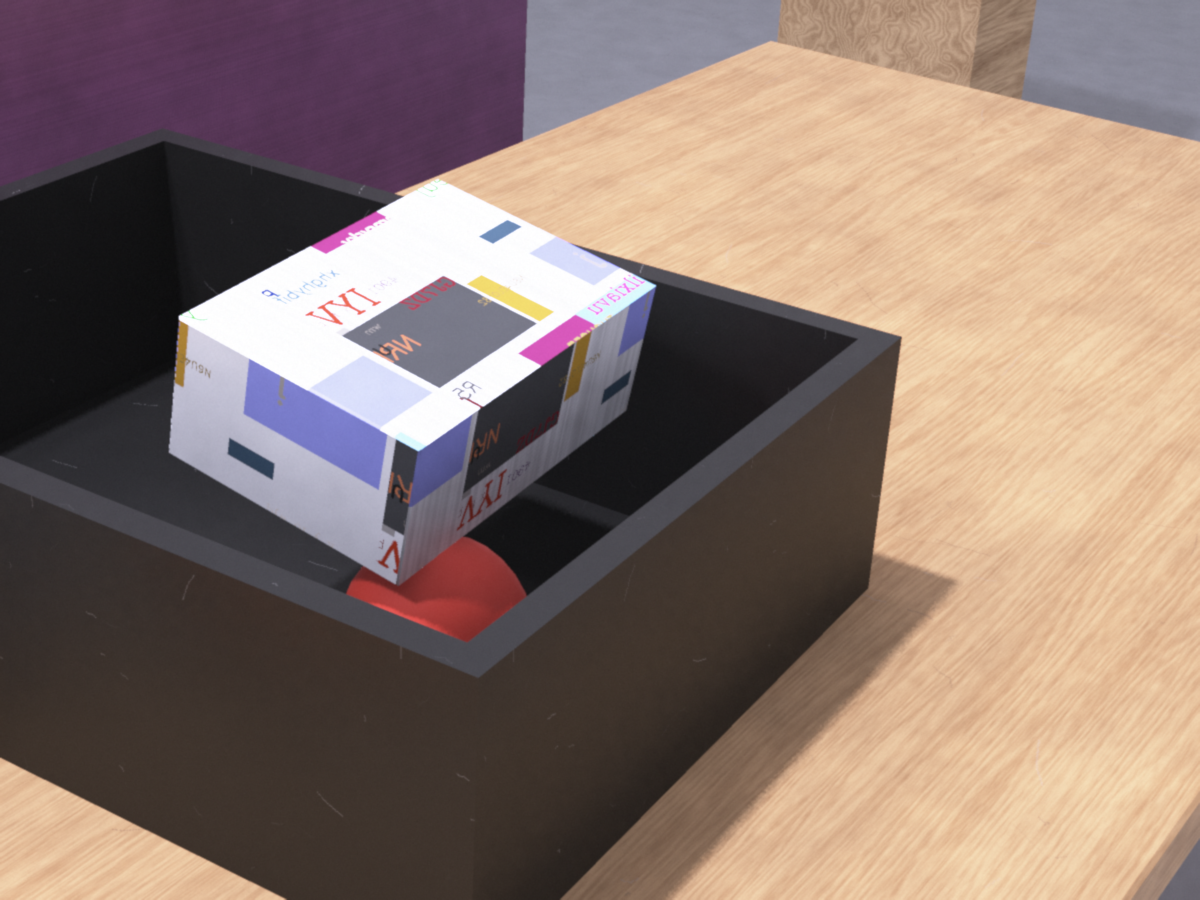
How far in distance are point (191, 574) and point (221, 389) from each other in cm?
10.3

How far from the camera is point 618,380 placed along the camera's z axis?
79.6cm

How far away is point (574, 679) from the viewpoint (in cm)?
62.9

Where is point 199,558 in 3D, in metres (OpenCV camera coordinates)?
(-0.126, 0.034, 0.624)

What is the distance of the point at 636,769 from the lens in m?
0.694

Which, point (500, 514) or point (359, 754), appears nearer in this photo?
point (359, 754)

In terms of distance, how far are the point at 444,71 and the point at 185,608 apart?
110.6cm

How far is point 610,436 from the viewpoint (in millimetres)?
886

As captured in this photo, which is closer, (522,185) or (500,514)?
(500,514)

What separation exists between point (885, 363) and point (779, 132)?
0.632m

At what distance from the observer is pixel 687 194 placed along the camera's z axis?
1.278 m

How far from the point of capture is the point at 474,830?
1.966 feet

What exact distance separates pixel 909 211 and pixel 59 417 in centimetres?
57.5

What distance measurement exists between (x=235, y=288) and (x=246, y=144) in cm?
80.5

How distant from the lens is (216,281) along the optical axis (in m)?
0.982

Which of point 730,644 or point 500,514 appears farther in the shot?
point 500,514

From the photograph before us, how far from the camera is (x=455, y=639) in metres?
0.590

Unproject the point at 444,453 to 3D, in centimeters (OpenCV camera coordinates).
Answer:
(-5.4, 0.1, 68.4)

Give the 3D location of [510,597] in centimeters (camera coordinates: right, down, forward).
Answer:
(-3.3, 5.4, 72.4)

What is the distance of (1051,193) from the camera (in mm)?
1314

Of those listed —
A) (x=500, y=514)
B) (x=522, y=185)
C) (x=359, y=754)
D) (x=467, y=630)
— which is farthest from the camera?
(x=522, y=185)

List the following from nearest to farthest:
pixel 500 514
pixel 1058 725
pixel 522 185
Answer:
1. pixel 1058 725
2. pixel 500 514
3. pixel 522 185

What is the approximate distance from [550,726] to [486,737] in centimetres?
4.0
